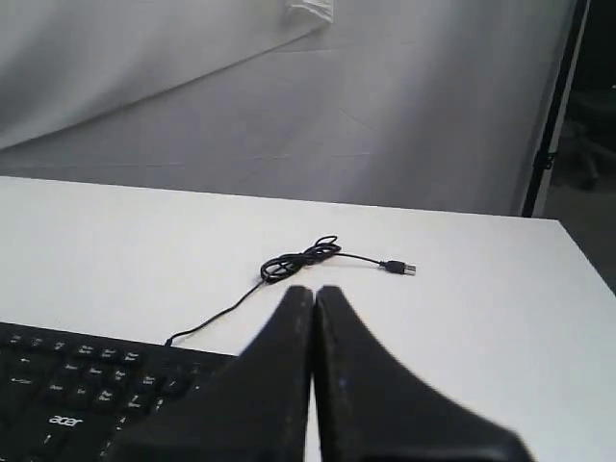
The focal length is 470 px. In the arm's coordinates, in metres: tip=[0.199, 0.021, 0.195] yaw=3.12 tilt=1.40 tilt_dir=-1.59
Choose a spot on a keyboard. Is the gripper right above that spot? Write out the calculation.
Keyboard: pixel (73, 389)
Going straight down, the gripper lands: below the picture
Offset right in the picture ~ -0.155 m
Offset up in the picture ~ 0.137 m
Picture right, in the arm's axes = (cos(yaw), sin(yaw)) = (cos(3.12), sin(3.12)) = (-1.000, 0.022)
Picture up, in the arm's axes = (-sin(yaw), cos(yaw)) = (-0.022, -1.000)
Move = offset right * picture right + offset up * picture up = -0.155 * (-1.000, 0.022) + 0.137 * (-0.022, -1.000) = (0.152, -0.140) m
Goal = tip + move = (0.199, 0.021) + (0.152, -0.140) = (0.351, -0.119) m
Length of the move = sqrt(0.152**2 + (-0.140)**2) = 0.207 m
Lined up (within 0.02 m)? 0.207 >= 0.02, so no
